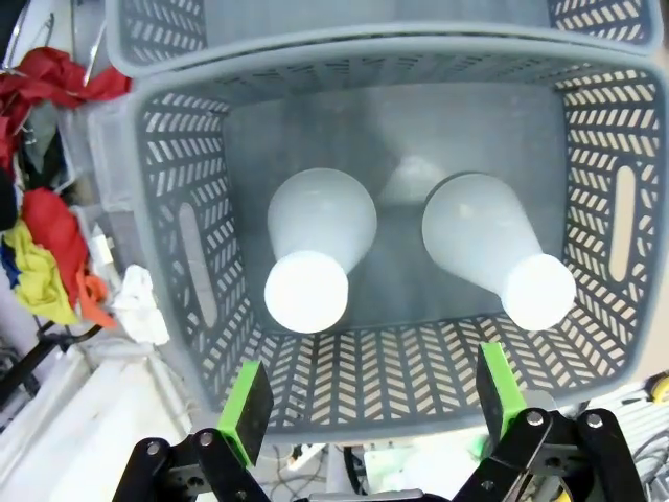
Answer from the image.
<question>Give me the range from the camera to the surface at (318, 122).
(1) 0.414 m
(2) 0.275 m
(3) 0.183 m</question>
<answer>(2)</answer>
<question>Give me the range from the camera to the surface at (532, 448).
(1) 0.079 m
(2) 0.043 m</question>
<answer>(1)</answer>
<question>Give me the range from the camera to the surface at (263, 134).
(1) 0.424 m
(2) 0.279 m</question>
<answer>(2)</answer>
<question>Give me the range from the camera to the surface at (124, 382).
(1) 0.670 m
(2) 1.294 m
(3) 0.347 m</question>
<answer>(2)</answer>
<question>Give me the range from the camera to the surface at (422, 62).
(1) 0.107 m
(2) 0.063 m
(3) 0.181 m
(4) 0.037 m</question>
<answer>(3)</answer>
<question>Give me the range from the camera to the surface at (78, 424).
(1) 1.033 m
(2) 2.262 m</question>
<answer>(1)</answer>
